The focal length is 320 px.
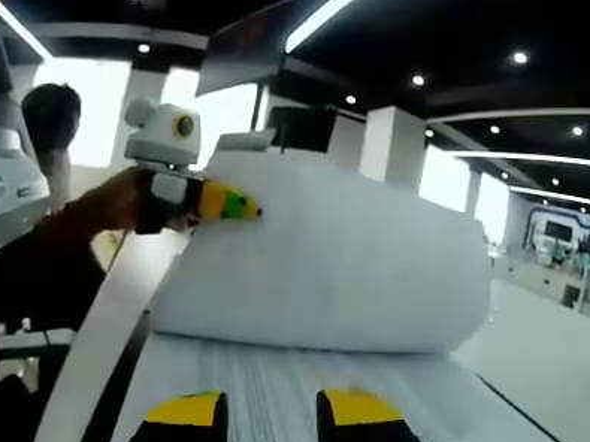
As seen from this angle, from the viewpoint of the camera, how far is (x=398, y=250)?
27.6 centimetres

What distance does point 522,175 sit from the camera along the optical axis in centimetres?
559.5

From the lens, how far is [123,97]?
4.115 meters

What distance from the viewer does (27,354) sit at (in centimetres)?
34.2

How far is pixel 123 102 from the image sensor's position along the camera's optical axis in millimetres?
4120

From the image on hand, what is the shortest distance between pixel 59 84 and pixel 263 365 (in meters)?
1.085

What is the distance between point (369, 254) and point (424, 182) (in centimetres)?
564.3

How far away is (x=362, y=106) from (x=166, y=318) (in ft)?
17.875

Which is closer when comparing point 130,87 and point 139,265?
point 139,265

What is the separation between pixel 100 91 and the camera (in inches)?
155.22

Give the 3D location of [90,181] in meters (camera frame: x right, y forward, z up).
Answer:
(-3.100, 4.089, 0.666)

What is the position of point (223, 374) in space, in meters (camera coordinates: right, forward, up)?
(-0.051, 0.207, -0.111)

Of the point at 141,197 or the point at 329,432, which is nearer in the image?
the point at 329,432

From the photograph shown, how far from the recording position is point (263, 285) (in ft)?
0.840

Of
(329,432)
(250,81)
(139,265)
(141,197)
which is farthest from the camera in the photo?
(250,81)

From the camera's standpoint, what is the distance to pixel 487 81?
316.2 centimetres

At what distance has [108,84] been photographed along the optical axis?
396.8cm

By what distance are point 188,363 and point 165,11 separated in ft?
13.642

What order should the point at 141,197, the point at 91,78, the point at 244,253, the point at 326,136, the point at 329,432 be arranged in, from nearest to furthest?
the point at 329,432
the point at 244,253
the point at 141,197
the point at 326,136
the point at 91,78

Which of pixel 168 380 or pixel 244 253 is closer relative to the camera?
pixel 168 380

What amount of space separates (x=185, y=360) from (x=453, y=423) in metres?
0.211

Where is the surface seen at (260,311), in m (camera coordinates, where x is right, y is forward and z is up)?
(-0.028, 0.256, -0.075)

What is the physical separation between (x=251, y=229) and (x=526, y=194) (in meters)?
7.491
